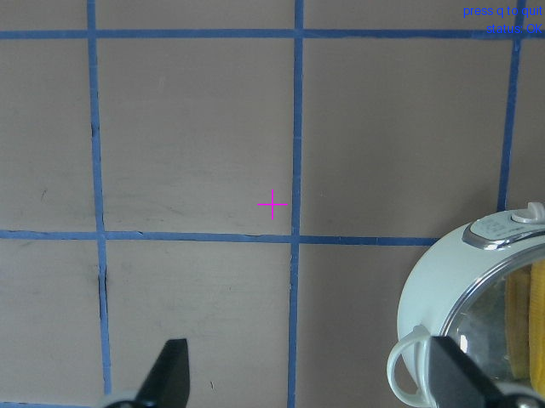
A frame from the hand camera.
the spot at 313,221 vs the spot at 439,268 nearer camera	the spot at 439,268
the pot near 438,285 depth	0.372 m
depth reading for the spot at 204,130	0.465 m
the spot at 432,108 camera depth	0.450 m
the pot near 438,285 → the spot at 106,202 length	0.386 m
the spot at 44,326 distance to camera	0.507 m
